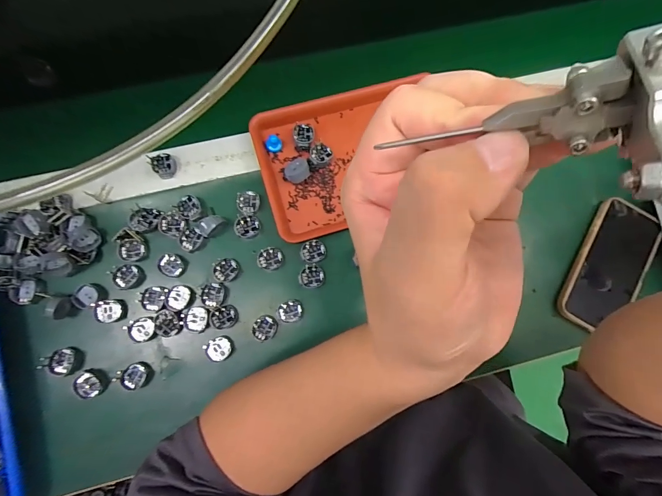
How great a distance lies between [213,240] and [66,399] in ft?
0.739

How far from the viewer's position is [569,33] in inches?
19.82

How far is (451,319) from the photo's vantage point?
108 millimetres

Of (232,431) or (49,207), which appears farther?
(49,207)

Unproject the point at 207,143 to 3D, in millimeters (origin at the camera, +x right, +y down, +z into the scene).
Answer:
(-145, -122, 413)

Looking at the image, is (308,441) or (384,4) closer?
(308,441)

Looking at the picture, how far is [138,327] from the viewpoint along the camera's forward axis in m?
0.386

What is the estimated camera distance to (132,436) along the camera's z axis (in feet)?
1.272

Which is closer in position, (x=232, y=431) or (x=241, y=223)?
(x=232, y=431)

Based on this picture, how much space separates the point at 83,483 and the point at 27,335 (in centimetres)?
16.8

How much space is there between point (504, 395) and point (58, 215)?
64.0 centimetres

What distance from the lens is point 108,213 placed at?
1.346 ft

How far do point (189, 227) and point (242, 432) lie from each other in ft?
0.792

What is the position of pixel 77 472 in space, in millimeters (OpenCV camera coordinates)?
(-265, 235, 369)

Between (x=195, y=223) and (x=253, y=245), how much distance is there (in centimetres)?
7.3

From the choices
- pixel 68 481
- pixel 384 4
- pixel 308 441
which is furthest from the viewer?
pixel 384 4

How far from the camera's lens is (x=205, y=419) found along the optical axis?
0.266m

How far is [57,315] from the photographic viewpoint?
1.248 feet

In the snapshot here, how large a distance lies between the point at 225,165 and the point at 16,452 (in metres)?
0.371

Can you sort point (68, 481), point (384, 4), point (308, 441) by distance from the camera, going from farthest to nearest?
point (384, 4)
point (68, 481)
point (308, 441)

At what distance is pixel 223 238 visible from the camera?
0.411 m

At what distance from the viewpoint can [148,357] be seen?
15.54 inches

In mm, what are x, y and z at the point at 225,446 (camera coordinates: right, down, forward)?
(-74, 140, 248)
